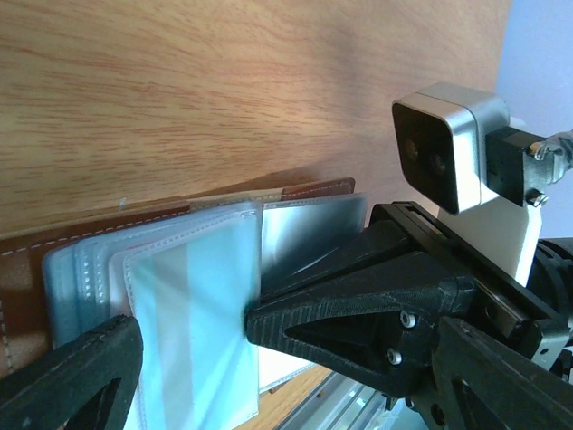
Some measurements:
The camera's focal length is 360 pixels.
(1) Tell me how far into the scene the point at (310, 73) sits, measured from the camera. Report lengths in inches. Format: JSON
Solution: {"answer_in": 6.3}
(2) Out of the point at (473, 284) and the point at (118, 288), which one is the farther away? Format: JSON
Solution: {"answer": "point at (473, 284)"}
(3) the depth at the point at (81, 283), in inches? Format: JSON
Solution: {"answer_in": 3.4}
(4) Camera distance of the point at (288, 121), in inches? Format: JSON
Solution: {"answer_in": 6.1}
